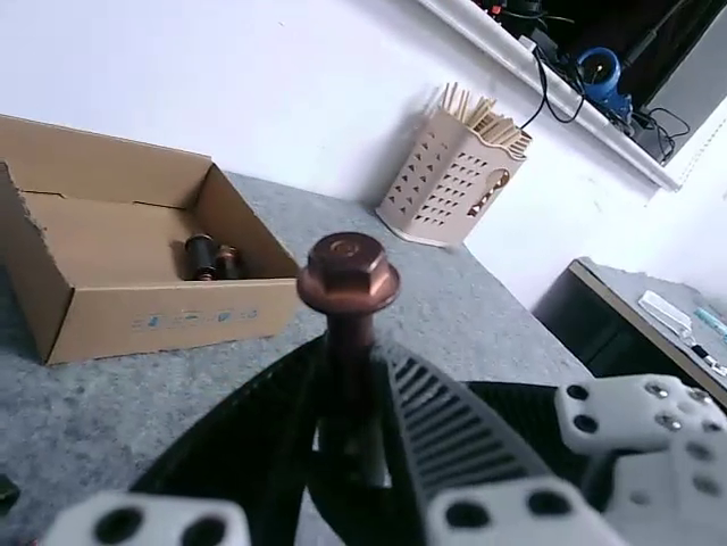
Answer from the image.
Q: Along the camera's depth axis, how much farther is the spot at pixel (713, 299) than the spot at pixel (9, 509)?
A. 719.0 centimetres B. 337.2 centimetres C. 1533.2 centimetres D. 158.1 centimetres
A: D. 158.1 centimetres
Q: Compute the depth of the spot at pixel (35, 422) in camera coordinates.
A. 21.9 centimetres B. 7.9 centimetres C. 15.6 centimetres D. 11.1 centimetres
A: A. 21.9 centimetres
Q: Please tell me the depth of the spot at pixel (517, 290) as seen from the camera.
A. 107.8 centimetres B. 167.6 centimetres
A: A. 107.8 centimetres
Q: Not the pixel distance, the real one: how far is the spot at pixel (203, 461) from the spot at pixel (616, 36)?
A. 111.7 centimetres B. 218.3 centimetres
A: A. 111.7 centimetres
